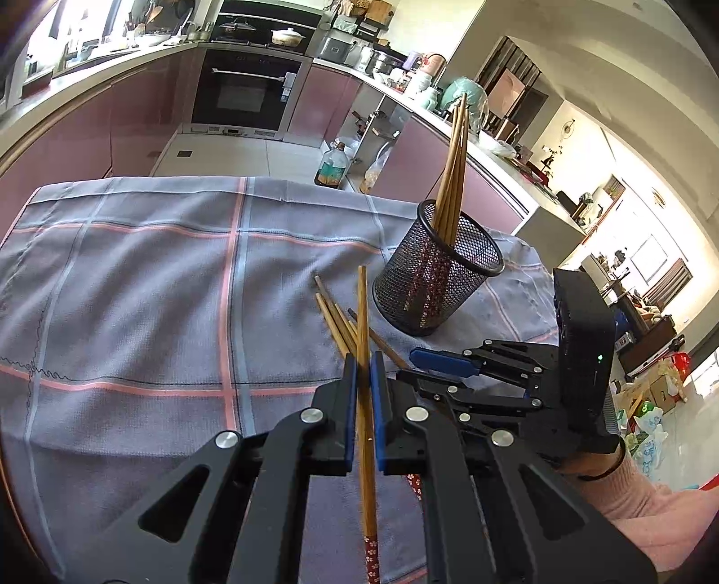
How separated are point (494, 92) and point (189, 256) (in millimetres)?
4022

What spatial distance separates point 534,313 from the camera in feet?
1.26

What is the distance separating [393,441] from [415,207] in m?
0.39

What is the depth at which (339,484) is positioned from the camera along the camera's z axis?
0.14m

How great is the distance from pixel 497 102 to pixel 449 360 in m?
4.05

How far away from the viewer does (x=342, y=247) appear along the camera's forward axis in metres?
0.28

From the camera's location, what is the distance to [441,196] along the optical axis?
8.92 inches

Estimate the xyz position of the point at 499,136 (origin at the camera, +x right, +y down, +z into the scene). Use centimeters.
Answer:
(68.1, -76.7, 109.1)

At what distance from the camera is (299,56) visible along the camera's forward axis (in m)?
1.50

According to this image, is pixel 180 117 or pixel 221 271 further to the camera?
pixel 180 117

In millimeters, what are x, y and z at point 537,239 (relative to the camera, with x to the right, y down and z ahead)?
(611, -179, 812)

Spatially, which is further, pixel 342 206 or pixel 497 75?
pixel 497 75

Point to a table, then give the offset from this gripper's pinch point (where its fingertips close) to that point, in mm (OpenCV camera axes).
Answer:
(135, 279), offset (-176, -44, 31)

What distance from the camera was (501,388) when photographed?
250mm

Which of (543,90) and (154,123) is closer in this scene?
(154,123)

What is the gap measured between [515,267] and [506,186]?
459mm

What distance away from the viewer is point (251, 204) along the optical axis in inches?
10.51

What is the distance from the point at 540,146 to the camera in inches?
140.84
